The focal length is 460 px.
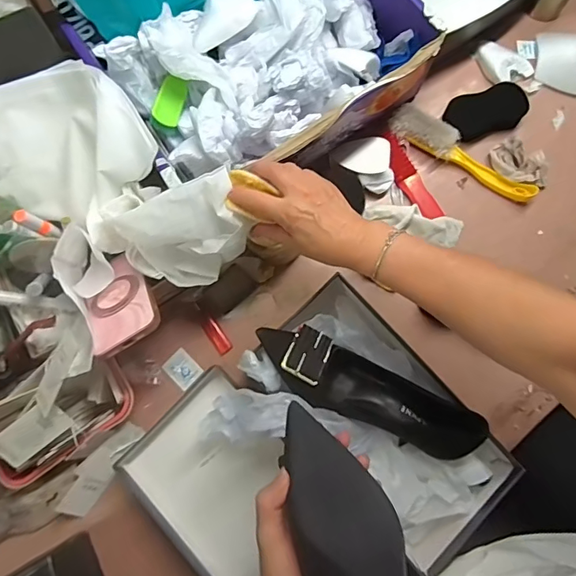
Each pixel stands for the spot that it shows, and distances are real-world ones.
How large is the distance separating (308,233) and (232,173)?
104mm

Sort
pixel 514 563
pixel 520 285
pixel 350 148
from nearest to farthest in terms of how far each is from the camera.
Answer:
1. pixel 520 285
2. pixel 514 563
3. pixel 350 148

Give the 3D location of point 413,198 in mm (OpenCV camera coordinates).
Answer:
(187, -136, 663)

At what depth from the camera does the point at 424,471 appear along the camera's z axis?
21.77 inches

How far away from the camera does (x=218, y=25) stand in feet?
1.857

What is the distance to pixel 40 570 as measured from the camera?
0.510 m

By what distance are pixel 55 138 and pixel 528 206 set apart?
2.119 ft

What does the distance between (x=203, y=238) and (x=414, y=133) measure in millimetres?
357

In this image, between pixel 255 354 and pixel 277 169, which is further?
pixel 255 354

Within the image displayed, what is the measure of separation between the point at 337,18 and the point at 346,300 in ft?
1.264

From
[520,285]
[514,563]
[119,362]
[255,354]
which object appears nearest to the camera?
[520,285]

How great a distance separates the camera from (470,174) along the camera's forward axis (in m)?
0.657

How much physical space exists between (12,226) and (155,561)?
0.432 meters

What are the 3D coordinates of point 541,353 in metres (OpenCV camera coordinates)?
(0.192, 0.047, 0.354)

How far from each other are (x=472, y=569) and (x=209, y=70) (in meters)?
0.586

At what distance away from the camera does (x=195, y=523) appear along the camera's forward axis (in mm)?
598

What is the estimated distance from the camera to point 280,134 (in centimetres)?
54.5

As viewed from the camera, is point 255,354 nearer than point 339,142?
Yes

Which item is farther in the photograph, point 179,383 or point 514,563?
point 179,383

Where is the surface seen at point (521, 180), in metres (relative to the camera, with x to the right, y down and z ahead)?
(0.341, -0.159, 0.641)

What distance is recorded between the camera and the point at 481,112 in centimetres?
72.2

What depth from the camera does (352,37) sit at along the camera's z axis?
1.942ft

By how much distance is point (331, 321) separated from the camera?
58.3cm
